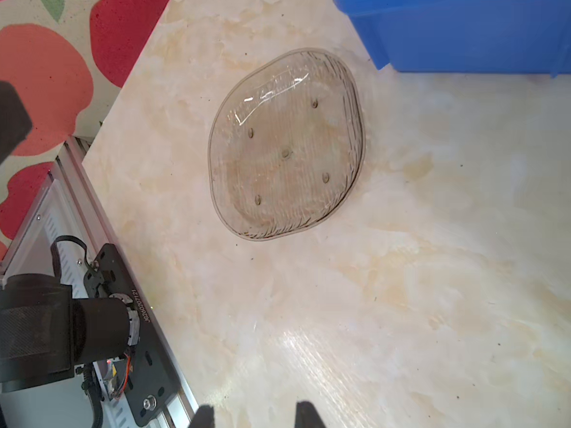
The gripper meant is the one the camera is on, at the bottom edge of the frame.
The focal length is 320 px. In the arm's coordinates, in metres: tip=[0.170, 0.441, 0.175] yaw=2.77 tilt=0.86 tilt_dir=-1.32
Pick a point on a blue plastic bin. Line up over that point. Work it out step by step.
Blue plastic bin: at (552, 17)
Going straight down, the gripper lands at: (250, 422)
Offset right in the image ≈ 0.104 m
Offset up in the image ≈ 0.155 m
Image right, in the arm's axes = (cos(yaw), sin(yaw)) = (cos(2.77), sin(2.77)) = (-0.932, 0.363)
Image up, in the arm's axes = (-sin(yaw), cos(yaw)) = (-0.363, -0.932)
Move = offset right × image right + offset up × image up = 0.104 × (-0.932, 0.363) + 0.155 × (-0.363, -0.932) = (-0.153, -0.107) m
Goal = tip + move = (0.170, 0.441) + (-0.153, -0.107) = (0.017, 0.334) m
Distance to move = √((-0.153)² + (-0.107)²) = 0.187 m
Already lined up (within 0.02 m)? 0.187 ≥ 0.02, so no
